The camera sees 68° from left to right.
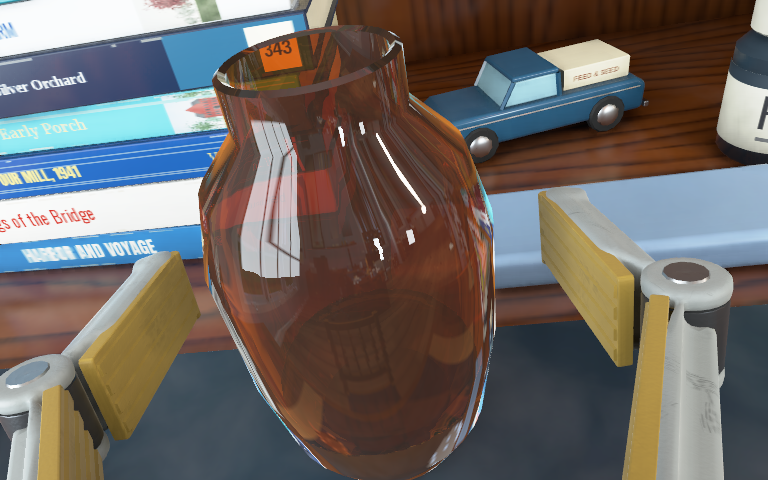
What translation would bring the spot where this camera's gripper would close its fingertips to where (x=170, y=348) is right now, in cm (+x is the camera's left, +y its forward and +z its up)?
(5.5, -1.0, -2.2)

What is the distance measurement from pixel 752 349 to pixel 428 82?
0.35 metres

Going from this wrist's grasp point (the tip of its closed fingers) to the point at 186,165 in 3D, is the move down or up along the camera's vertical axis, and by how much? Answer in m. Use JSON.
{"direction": "up", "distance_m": 0.048}

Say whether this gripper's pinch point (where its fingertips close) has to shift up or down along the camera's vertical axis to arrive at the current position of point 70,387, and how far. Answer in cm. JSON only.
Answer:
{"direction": "down", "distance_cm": 2.3}

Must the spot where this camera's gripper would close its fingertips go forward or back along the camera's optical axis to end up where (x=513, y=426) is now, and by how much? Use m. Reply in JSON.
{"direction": "forward", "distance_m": 0.034}

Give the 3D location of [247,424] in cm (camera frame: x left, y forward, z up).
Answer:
(5.4, 22.5, -7.3)

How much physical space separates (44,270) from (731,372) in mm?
367

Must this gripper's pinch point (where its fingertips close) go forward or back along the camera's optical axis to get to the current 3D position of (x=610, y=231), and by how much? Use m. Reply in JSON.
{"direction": "back", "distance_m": 0.032}

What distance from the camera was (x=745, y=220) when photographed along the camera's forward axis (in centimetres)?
25.5

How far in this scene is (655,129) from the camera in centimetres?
37.2

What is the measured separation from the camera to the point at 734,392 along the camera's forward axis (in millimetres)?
203

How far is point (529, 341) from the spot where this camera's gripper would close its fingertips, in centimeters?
9.9

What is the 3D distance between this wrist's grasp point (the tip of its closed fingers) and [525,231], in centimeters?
12.6

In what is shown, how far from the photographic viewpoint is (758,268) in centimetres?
25.7

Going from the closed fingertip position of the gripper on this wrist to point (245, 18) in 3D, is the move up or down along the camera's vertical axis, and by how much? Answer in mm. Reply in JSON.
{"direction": "up", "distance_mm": 109}

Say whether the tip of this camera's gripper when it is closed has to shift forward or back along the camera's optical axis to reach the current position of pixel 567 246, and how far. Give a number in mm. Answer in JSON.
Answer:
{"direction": "back", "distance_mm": 19}

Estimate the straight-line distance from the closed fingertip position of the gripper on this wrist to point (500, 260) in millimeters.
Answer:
107

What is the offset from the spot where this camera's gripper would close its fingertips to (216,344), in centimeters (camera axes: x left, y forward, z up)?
(7.4, 10.0, -4.1)

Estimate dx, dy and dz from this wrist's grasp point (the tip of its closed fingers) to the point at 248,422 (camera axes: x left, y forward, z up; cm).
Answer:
(4.7, 5.3, -6.4)

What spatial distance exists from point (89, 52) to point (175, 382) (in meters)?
0.16
